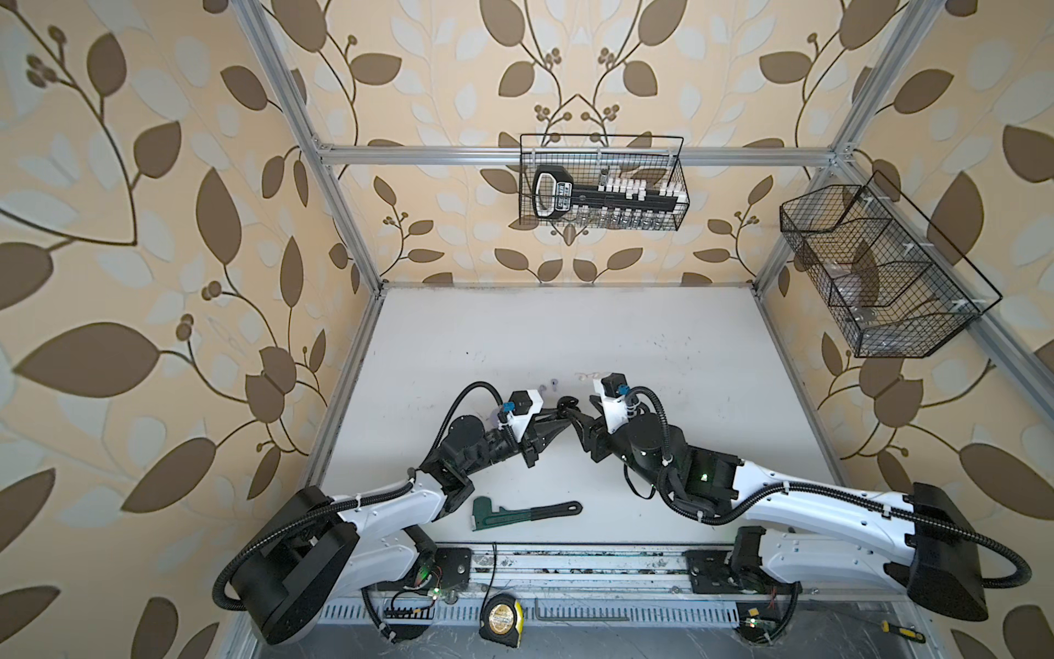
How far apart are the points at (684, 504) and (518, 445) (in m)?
0.278
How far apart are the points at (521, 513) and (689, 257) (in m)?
0.831
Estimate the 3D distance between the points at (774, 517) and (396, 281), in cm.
113.2
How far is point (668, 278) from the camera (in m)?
1.240
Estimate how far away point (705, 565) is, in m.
0.754
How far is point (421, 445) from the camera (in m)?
0.680
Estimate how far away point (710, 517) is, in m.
0.535
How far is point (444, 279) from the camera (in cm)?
124.7
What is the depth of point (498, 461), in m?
0.690
